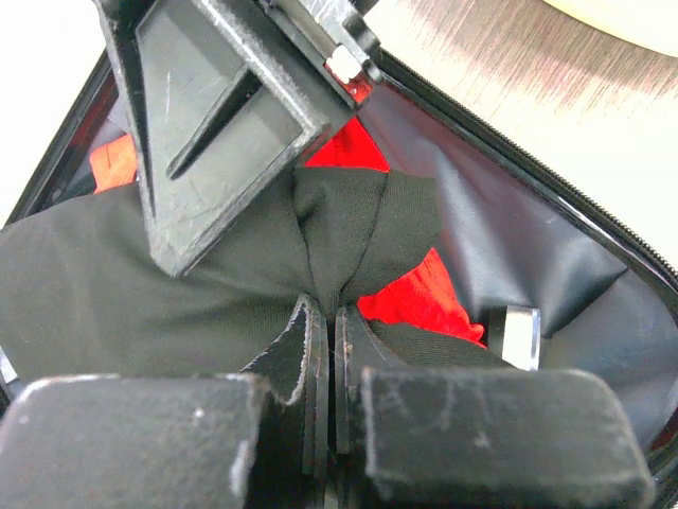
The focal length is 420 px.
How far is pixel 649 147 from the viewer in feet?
0.870

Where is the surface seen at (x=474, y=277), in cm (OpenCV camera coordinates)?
(8.9, 1.4, 27.5)

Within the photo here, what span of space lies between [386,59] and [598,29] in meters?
0.172

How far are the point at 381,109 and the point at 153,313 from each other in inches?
7.14

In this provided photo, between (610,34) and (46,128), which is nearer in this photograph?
(610,34)

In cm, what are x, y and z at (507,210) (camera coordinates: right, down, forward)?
(9.1, -2.5, 22.5)

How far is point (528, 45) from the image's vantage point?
302 mm

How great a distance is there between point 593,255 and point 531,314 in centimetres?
5.8

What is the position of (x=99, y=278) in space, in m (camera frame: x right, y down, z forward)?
(-0.119, 0.011, 0.203)

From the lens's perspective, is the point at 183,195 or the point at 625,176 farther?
the point at 625,176

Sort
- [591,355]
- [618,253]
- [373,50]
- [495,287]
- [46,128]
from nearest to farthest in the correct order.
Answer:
[373,50], [618,253], [591,355], [495,287], [46,128]

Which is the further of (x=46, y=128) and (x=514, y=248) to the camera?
(x=46, y=128)

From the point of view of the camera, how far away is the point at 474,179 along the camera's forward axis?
0.772 feet

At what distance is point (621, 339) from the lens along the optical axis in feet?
0.648

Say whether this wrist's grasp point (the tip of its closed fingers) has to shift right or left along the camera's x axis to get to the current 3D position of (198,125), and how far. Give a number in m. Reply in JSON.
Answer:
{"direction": "left", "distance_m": 0.039}

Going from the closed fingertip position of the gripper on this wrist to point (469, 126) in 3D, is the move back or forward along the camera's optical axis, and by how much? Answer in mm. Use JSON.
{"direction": "forward", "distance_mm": 56}

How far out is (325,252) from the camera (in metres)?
0.146

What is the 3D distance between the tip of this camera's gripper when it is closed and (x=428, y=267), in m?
0.136

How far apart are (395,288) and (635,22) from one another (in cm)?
23.6

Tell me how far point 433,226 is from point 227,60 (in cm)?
8.5

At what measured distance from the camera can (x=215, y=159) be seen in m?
0.130

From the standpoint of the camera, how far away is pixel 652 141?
0.265 meters

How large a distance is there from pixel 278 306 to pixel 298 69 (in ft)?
0.283

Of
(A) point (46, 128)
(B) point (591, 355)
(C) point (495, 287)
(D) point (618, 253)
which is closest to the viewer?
(D) point (618, 253)

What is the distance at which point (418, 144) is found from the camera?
0.262 meters

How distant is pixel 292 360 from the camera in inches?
3.54

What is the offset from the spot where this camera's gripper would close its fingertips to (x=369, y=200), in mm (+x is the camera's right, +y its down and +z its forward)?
(14, -39, 4)
